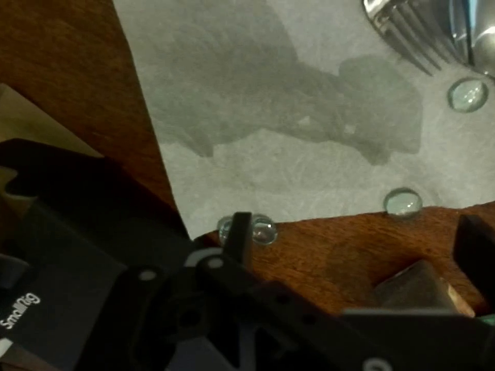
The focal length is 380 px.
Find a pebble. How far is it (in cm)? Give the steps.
Pixel: (467, 97)
Opposite edges: (447, 95), (488, 95)
Apparent span = 488 − 447 = 41 px
Physical span ≈ 2.1 cm
Depth = focal length × physical span / apparent span = 380 × 2.1 / 41 = 19.5 cm
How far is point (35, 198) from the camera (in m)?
0.17
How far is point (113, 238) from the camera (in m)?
0.18
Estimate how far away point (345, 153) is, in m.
0.22
